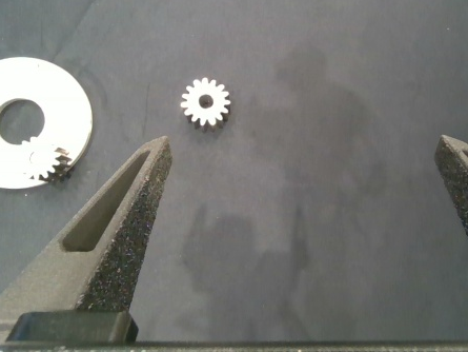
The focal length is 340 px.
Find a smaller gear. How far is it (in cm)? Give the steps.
Position in the image: (205, 103)
Edges: (205, 78), (205, 130)
Apparent size = 130 - 78 = 52 px
Actual size ≈ 5.3 cm
Depth = focal length · actual size / apparent size = 340 · 5.3 / 52 = 34.7 cm
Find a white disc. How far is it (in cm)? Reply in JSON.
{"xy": [18, 78], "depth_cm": 35.3}
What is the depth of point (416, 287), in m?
0.39
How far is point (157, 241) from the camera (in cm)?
35.8
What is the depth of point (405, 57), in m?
0.42
